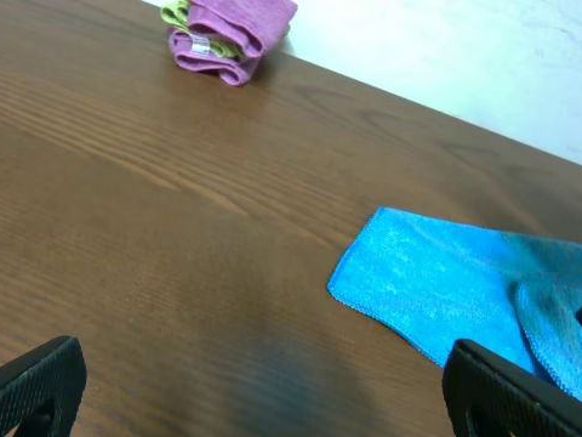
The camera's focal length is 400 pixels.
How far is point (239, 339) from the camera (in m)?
0.249
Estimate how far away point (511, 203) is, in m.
0.457
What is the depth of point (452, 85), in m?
0.567
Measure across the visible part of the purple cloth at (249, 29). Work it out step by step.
Actual size ≈ 10.8 cm
Endpoints: (190, 29), (285, 29)
Size in the image = 285 - 190 = 95 px
